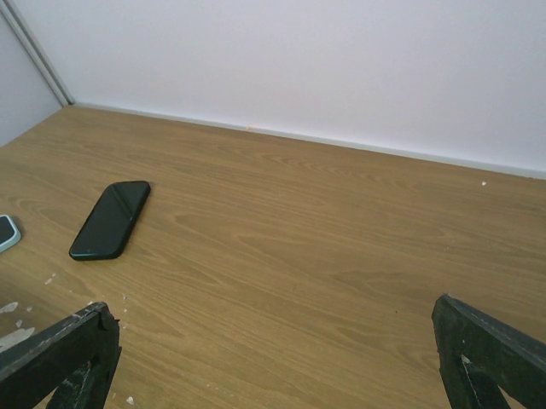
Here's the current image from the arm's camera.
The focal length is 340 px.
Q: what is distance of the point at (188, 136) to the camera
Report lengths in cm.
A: 64.2 cm
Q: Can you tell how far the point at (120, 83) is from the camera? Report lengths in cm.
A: 74.1 cm
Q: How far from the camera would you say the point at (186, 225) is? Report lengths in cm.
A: 47.6 cm
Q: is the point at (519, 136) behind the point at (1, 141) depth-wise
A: nope
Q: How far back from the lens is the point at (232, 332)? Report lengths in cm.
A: 35.4 cm
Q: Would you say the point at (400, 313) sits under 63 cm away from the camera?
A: yep
